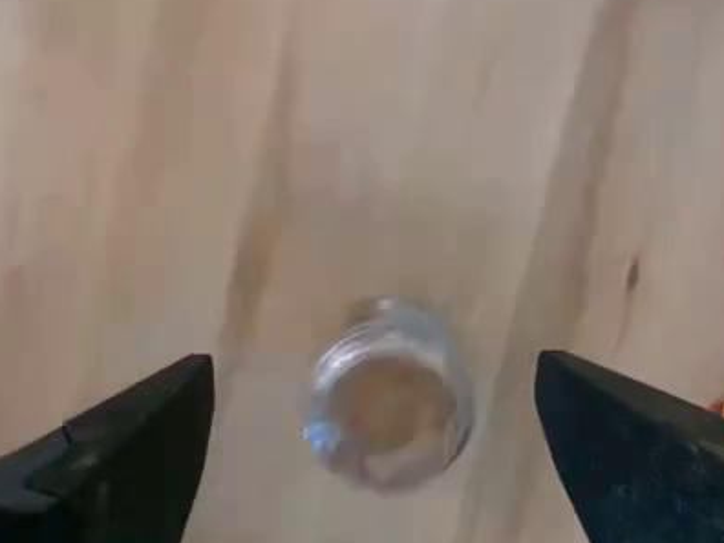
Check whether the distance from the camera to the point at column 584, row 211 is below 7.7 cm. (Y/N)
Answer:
N
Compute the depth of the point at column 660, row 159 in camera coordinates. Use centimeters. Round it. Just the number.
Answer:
19
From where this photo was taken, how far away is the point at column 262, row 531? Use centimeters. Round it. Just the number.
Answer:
20
